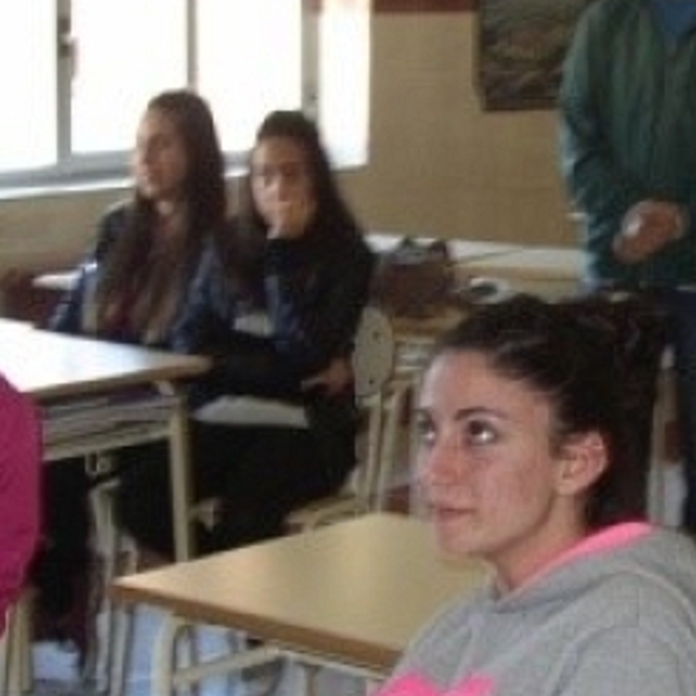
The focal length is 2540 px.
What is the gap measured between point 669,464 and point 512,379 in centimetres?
541

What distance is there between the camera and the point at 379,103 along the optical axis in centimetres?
782

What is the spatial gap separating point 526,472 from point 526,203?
5.99 metres

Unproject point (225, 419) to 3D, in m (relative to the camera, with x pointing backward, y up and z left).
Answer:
(-5.29, -0.15, 0.25)

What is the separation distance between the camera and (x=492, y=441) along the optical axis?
2399 mm

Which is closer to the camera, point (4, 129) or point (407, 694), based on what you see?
point (407, 694)

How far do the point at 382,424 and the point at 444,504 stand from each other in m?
3.06

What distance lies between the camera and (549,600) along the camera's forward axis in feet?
7.65

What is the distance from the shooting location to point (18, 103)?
23.1 feet

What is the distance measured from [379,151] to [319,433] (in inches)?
108

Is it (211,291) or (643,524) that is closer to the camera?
(643,524)

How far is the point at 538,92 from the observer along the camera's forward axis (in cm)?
834

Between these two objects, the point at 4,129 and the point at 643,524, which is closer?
the point at 643,524

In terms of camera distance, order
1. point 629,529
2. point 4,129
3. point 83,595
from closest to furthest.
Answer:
1. point 629,529
2. point 83,595
3. point 4,129

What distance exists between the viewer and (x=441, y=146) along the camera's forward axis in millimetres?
8060

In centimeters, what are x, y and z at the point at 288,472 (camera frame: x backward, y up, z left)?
(-517, -25, 12)

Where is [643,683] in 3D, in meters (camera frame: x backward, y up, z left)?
(-2.20, -0.29, -0.26)

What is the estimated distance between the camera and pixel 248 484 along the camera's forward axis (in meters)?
5.15

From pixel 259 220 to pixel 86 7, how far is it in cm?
191

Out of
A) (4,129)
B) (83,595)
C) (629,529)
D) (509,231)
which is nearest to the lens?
(629,529)

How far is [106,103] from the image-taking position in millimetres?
7291

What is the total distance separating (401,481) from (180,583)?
11.7ft

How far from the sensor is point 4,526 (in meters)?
3.43
